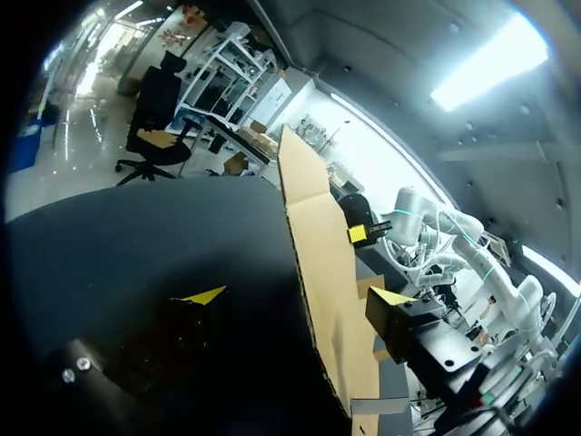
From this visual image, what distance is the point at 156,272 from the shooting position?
0.589 ft

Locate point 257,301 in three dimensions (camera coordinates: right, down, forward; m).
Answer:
(-0.062, 0.113, 0.263)

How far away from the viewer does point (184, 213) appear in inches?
11.72

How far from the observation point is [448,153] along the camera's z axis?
9.590 ft

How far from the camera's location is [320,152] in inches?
181.62

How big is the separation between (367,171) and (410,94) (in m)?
2.268

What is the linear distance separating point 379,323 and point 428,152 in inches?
203.02

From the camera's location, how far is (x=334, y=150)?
14.929ft

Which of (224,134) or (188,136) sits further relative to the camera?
(188,136)

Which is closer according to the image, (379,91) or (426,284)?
(426,284)

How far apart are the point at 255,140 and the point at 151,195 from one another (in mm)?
1191

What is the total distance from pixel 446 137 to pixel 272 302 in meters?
4.701

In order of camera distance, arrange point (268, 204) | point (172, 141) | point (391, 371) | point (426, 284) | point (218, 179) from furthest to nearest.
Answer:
1. point (426, 284)
2. point (172, 141)
3. point (268, 204)
4. point (218, 179)
5. point (391, 371)

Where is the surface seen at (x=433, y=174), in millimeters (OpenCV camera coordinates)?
(3369, -1256, 3806)

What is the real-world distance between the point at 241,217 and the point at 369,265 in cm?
104.5

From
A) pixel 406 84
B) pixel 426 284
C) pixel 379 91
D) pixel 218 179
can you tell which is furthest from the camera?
pixel 379 91

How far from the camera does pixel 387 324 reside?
0.254ft

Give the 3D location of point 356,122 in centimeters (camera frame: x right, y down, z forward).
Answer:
(148.5, -266.6, 428.5)

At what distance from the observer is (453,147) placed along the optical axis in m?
2.716

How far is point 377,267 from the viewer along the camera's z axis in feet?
3.970

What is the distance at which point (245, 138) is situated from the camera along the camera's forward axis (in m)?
1.297

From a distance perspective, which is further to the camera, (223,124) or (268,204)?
(223,124)

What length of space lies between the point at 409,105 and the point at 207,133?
166.60 inches
